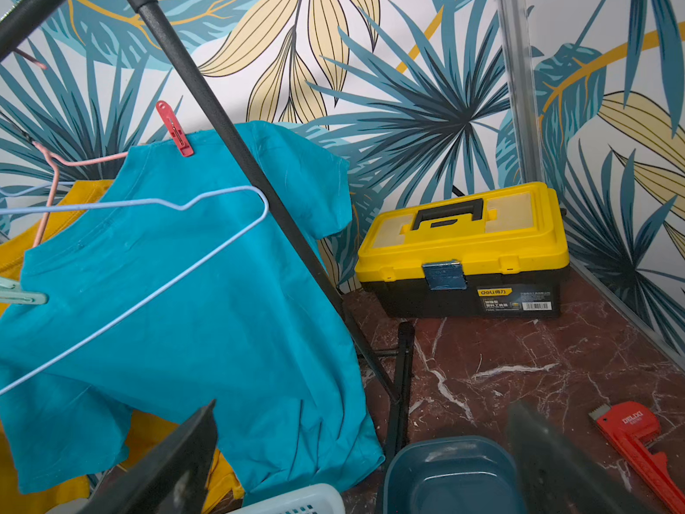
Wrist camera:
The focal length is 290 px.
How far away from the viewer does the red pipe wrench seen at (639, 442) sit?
About 32.1 cm

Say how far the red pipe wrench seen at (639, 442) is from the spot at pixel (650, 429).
About 2.1 cm

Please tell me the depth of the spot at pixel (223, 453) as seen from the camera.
About 52.9 cm

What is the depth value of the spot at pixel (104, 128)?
About 64.0 cm

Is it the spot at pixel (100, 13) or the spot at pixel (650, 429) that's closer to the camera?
The spot at pixel (650, 429)

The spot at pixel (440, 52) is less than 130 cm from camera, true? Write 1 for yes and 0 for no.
1

